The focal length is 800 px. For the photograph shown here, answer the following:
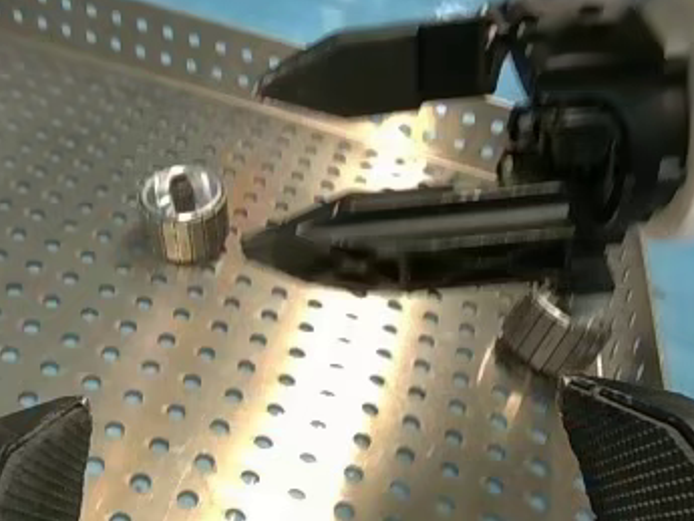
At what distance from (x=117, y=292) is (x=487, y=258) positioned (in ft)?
0.474

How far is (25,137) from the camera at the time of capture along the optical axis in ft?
1.102

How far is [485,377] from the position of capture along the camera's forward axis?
0.287 m

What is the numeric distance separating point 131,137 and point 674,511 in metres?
0.315

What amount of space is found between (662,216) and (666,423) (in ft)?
0.395

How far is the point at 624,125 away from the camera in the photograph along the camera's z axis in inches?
7.23

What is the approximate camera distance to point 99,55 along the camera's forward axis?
0.407 m

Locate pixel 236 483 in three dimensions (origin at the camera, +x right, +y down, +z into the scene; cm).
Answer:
(-3.2, 6.5, 22.5)

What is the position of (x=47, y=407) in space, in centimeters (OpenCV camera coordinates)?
(-3.7, 1.8, 9.3)

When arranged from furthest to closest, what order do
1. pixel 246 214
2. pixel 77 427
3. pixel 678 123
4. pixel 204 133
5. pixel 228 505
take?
pixel 204 133
pixel 246 214
pixel 228 505
pixel 678 123
pixel 77 427

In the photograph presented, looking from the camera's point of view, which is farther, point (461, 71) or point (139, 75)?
point (139, 75)

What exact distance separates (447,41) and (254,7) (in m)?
0.318

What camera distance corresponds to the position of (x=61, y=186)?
315 mm

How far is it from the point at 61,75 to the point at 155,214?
0.484ft

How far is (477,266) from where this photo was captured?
7.33 inches

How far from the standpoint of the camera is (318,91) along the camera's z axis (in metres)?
0.238

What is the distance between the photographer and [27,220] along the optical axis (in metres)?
0.293

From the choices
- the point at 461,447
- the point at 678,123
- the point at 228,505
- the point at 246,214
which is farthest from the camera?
the point at 246,214

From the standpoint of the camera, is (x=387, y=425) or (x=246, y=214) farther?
(x=246, y=214)

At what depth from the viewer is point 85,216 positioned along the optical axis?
0.996 feet

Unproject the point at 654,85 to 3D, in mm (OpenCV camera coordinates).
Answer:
(67, -38, 185)

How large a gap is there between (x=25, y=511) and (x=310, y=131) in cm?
33.5
